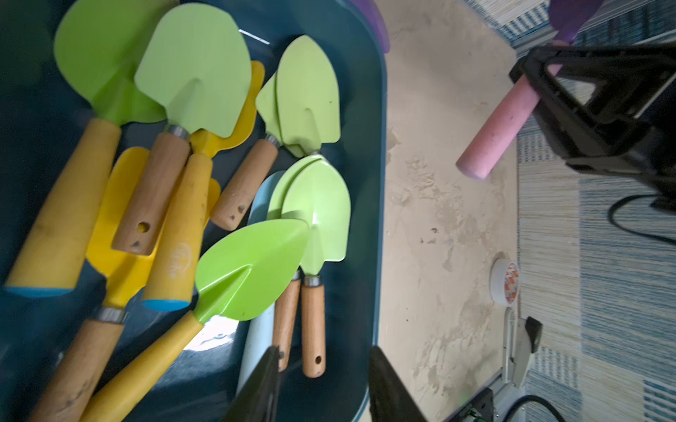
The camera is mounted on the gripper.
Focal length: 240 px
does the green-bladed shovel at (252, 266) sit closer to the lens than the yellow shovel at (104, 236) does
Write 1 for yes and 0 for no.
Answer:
0
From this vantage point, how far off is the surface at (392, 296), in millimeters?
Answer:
About 341 mm
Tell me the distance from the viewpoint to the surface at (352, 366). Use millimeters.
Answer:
About 226 mm
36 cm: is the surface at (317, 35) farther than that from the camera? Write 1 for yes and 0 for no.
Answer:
0
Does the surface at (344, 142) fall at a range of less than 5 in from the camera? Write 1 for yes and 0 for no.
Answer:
0
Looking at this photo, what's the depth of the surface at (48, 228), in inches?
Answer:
About 5.1 in
